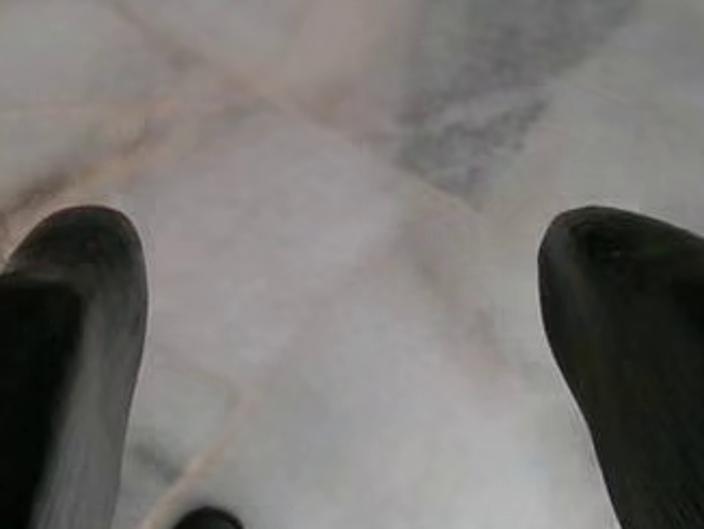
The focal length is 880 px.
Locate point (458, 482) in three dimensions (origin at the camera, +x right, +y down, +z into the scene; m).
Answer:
(0.079, 0.166, 0.704)

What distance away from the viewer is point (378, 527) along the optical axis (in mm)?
692

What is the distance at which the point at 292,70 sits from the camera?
753 mm

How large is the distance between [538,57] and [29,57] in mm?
451

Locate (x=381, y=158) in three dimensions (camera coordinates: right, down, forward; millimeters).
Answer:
(23, -89, 744)

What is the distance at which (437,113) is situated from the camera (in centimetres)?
75.8

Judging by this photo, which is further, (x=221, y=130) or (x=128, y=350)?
(x=221, y=130)

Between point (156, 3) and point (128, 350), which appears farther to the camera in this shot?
point (156, 3)

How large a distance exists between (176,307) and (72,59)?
0.793 ft

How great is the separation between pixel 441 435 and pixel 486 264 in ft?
0.46

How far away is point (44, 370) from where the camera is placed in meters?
0.06

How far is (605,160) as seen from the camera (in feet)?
2.51

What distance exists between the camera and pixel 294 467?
692 mm

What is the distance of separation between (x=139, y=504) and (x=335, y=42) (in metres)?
0.42

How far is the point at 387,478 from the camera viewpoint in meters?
0.70

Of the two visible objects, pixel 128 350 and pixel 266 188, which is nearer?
pixel 128 350

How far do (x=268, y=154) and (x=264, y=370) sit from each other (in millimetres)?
180

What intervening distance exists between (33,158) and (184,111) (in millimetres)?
137

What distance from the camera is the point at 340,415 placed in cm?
70.3

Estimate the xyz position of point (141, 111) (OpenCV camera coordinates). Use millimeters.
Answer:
(-182, -132, 732)

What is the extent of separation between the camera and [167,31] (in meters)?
0.75
